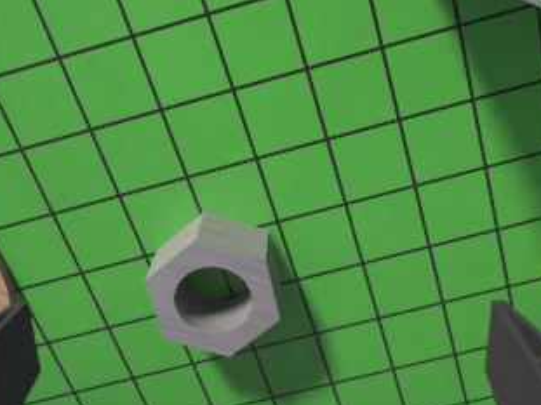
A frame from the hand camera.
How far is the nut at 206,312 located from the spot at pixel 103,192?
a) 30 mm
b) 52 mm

b)

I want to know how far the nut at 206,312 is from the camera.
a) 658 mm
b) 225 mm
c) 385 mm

b)

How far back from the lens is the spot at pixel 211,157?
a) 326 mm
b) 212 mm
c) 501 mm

b)

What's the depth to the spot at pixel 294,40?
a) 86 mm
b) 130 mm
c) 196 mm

c)

